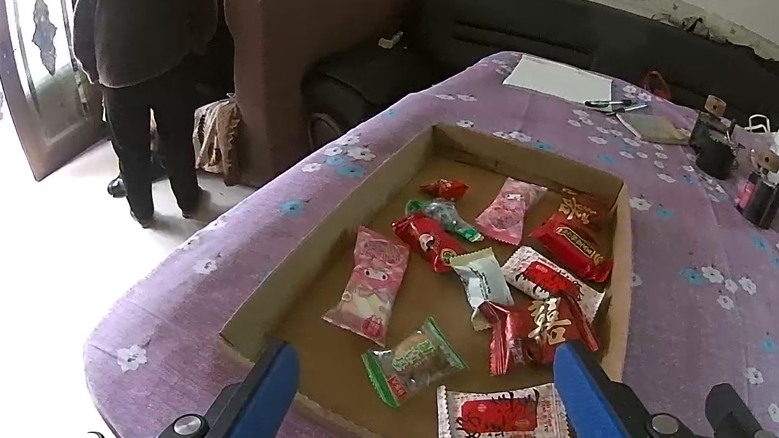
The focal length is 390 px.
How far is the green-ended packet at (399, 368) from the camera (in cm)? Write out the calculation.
Physical size ≈ 4.9 cm
Edges: (371, 384), (448, 342)
Size in the image = √((448 - 371)² + (384 - 342)²) = 88 px
Distance = focal length × physical size / size in the image = 390 × 4.9 / 88 = 21.7 cm
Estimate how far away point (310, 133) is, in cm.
147.8
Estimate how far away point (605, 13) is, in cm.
129.9
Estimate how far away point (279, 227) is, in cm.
30.0
